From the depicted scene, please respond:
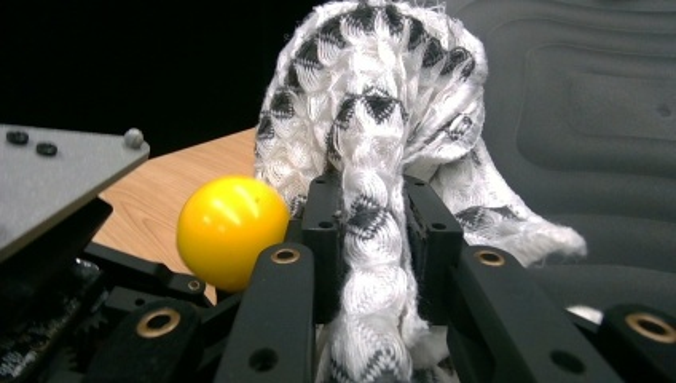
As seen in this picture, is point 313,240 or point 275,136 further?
point 275,136

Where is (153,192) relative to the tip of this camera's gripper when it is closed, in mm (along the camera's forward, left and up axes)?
(277, 215, 9)

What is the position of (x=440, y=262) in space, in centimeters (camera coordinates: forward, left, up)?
(7.8, -2.4, -1.6)

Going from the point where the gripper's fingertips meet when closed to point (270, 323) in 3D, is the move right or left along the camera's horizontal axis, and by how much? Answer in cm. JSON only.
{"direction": "left", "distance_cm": 2.0}

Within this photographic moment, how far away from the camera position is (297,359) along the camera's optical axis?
49 millimetres

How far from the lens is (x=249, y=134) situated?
0.552 metres

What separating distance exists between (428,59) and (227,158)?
1.327 ft

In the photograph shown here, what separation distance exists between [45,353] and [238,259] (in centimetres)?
6.7

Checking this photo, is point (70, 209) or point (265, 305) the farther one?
point (70, 209)

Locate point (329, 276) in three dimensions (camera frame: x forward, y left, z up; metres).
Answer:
(0.079, 0.002, -0.019)

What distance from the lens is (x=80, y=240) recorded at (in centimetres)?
10.6

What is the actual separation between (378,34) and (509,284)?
0.074 m

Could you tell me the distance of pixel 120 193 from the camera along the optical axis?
38.3 centimetres

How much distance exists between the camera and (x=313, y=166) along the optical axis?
110mm

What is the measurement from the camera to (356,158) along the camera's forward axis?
0.084m

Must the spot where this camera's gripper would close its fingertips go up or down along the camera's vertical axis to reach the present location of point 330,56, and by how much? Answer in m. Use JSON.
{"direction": "up", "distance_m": 0.048}

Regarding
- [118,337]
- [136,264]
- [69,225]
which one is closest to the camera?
[118,337]

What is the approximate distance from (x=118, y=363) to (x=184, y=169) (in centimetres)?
42.4

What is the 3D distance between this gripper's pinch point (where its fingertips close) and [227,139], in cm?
46.6

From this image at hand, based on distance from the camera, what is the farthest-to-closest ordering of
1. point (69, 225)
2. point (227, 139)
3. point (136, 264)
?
point (227, 139) → point (136, 264) → point (69, 225)

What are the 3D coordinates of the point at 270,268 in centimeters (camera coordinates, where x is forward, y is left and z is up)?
(6.8, 1.3, -1.5)

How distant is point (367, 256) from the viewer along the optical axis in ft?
0.253

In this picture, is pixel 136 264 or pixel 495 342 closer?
pixel 495 342

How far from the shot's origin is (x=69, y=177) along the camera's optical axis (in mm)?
94

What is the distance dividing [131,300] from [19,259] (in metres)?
0.043

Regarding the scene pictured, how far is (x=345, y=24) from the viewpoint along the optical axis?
99 mm

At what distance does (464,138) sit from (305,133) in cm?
4.9
